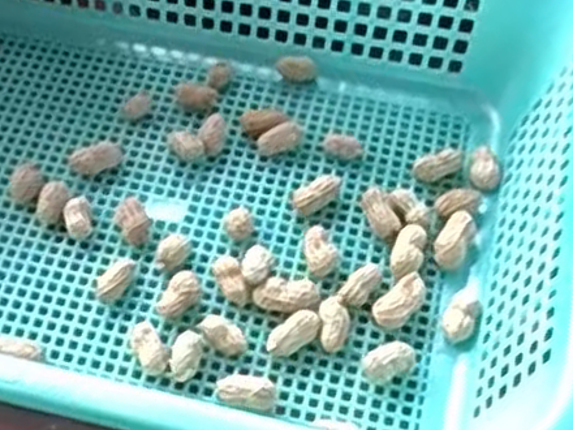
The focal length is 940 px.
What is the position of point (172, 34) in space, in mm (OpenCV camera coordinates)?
(-68, -105, 551)

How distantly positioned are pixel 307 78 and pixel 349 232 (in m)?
0.104

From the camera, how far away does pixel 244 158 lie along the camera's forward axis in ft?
1.641

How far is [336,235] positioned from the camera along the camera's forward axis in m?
0.479

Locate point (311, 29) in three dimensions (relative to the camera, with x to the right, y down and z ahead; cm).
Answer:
(1.2, -10.2, 53.1)

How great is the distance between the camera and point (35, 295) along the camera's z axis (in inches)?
17.98

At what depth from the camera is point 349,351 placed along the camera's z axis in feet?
1.446

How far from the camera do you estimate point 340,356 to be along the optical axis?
43.9cm

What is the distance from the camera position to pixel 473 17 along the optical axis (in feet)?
1.671

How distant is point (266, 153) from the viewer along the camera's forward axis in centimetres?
50.1

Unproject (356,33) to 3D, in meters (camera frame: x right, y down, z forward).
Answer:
(0.036, -0.099, 0.529)

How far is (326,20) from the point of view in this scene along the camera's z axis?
52.7 cm

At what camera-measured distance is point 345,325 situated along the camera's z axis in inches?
17.44
